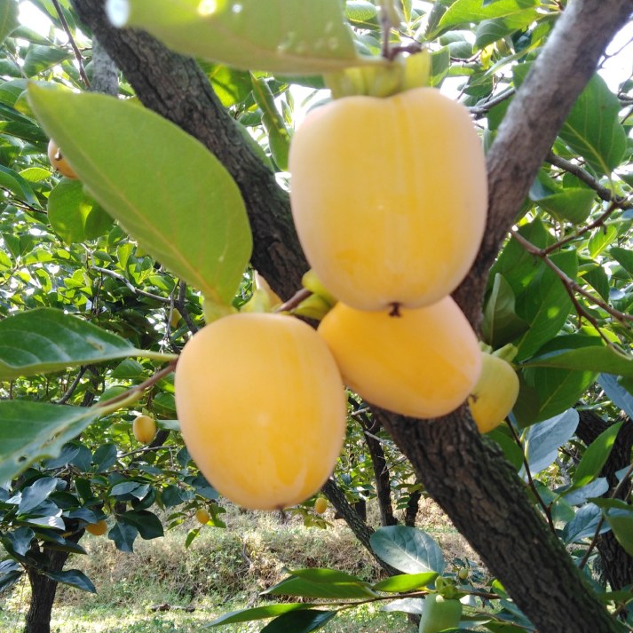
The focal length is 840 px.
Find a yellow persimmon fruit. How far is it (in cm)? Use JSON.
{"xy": [389, 196], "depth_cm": 28.2}
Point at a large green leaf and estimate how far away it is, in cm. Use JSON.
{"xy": [154, 185], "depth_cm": 31.6}
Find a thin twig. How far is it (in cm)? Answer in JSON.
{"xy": [589, 181], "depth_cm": 60.0}
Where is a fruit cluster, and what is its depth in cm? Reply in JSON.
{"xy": [380, 289], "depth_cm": 29.4}
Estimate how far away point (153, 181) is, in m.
0.315
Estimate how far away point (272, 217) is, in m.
0.420
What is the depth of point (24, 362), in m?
0.373
